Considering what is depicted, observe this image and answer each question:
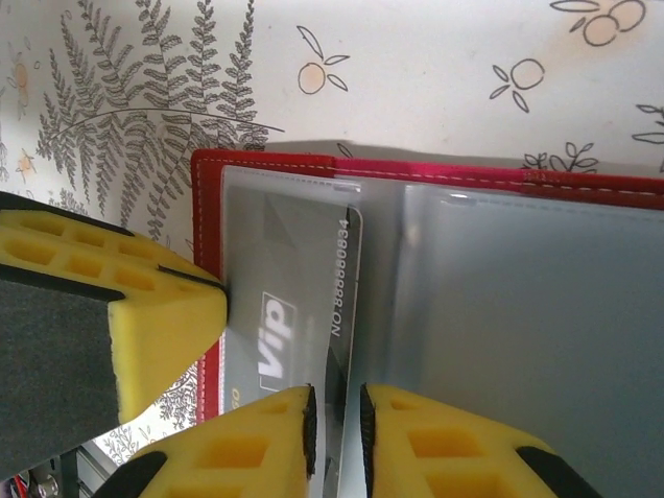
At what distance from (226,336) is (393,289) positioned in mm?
62

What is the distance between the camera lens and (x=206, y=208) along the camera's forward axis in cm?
13.2

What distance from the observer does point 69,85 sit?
175mm

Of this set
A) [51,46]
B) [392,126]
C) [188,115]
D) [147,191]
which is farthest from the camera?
[51,46]

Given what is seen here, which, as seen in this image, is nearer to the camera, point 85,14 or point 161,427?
point 85,14

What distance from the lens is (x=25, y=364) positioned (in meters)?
0.087

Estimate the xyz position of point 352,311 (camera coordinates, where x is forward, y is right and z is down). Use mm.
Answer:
(101, 5, 15)

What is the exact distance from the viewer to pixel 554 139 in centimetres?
7.7

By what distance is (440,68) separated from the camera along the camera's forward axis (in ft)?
0.284

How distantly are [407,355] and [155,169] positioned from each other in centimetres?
11.3

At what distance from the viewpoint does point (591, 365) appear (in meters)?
0.076

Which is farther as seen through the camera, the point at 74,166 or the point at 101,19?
the point at 74,166

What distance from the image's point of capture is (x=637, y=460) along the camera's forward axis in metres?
0.076

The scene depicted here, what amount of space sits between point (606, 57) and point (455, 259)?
45 millimetres

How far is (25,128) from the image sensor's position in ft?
0.684

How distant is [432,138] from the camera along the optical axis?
90mm

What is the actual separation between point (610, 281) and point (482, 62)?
0.160 feet

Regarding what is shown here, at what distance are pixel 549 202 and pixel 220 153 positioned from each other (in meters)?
0.092

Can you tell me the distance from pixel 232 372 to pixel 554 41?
122 mm

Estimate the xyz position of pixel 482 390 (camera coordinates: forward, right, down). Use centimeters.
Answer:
(9.0, 3.4, 3.2)

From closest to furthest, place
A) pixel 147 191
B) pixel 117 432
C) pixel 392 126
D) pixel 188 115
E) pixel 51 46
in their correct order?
pixel 392 126 < pixel 188 115 < pixel 147 191 < pixel 51 46 < pixel 117 432

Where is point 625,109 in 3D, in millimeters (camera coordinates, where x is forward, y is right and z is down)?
(70, 51, -24)

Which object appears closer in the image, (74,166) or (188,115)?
(188,115)
